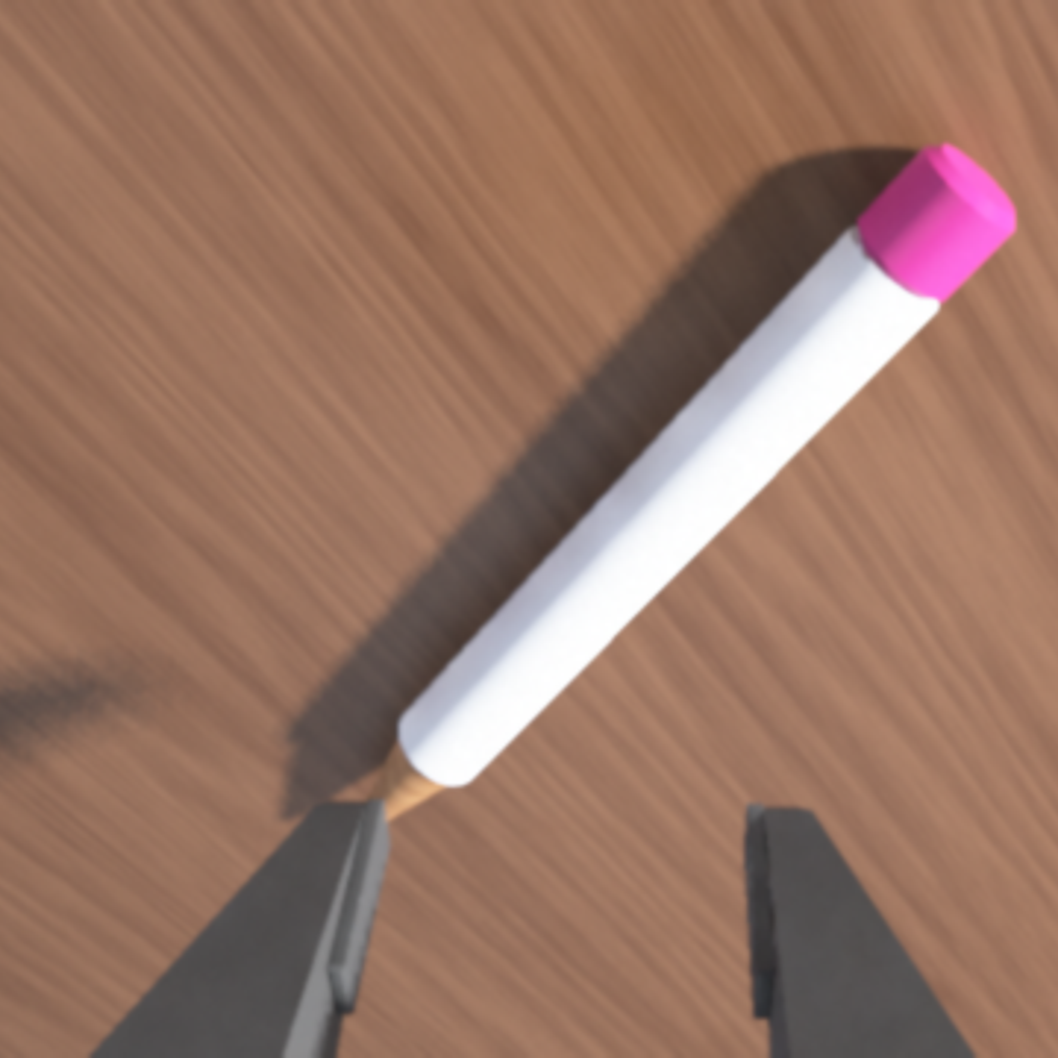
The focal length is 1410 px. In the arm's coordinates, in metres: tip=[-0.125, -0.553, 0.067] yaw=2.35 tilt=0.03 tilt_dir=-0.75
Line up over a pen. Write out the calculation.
Pen: at (706, 465)
Spot straight below the gripper: (594, 600)
Offset right in the image ≈ 0.010 m
Offset up in the image ≈ 0.016 m
Image right, in the arm's axes = (cos(yaw), sin(yaw)) = (cos(2.35), sin(2.35)) = (-0.703, 0.711)
Image up, in the arm's axes = (-sin(yaw), cos(yaw)) = (-0.711, -0.703)
Move = offset right × image right + offset up × image up = 0.010 × (-0.703, 0.711) + 0.016 × (-0.711, -0.703) = (-0.018, -0.004) m
Target = tip + move = (-0.125, -0.553) + (-0.018, -0.004) = (-0.143, -0.557) m
Distance to move = √((-0.018)² + (-0.004)²) = 0.018 m
Already lined up (within 0.02 m)? 0.018 < 0.02, so yes
